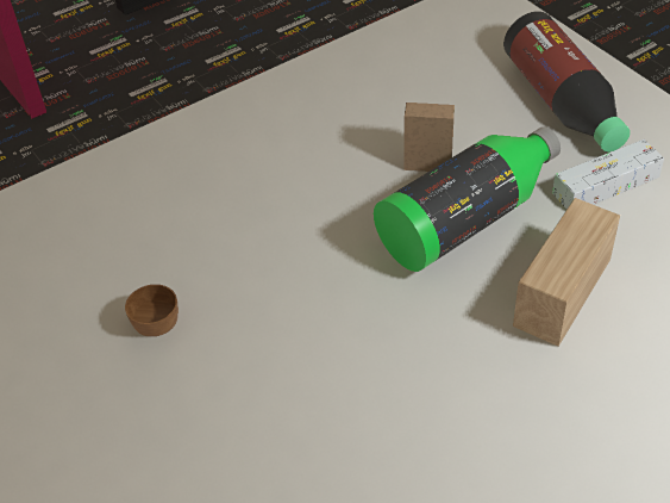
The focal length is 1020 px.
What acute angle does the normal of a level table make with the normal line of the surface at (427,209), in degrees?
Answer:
24°.
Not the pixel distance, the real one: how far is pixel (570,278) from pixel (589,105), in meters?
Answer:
0.22 meters.
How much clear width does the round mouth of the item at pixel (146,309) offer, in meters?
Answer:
0.04 meters.
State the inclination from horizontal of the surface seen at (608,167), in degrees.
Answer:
0°.
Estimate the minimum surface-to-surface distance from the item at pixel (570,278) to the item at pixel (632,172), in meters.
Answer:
0.04 meters.
